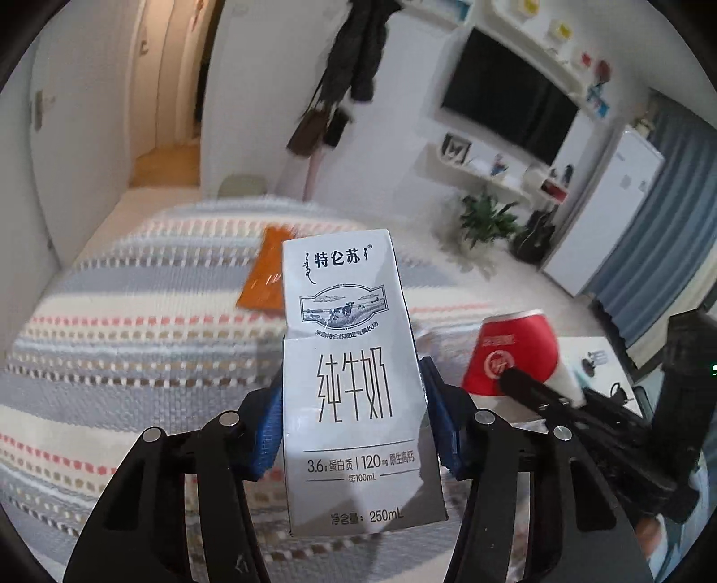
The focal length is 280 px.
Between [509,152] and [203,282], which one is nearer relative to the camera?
[203,282]

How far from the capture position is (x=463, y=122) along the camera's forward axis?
1430 mm

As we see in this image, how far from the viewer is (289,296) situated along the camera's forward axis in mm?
123

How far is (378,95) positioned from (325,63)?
1.200ft

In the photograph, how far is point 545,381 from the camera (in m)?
0.15

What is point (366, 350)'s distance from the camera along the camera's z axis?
110 mm

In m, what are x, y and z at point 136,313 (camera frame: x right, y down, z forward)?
(-0.190, 0.014, 0.179)

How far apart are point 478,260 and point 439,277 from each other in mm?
1865

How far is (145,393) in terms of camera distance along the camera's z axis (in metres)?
0.14

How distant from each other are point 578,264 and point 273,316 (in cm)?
271.7

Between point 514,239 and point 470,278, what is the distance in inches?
35.59

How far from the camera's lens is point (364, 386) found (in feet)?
0.33

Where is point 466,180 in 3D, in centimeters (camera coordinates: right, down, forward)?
(77.1, -83.5, 175.7)

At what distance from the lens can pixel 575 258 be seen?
6.352 ft

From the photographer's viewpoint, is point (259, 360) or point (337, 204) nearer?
point (259, 360)

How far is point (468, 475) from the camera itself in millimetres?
64

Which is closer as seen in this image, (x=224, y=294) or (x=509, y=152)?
(x=224, y=294)

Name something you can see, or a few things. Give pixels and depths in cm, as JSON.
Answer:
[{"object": "white milk carton", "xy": [350, 354], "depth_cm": 10.9}, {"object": "striped tablecloth", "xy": [134, 349], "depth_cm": 16.0}]
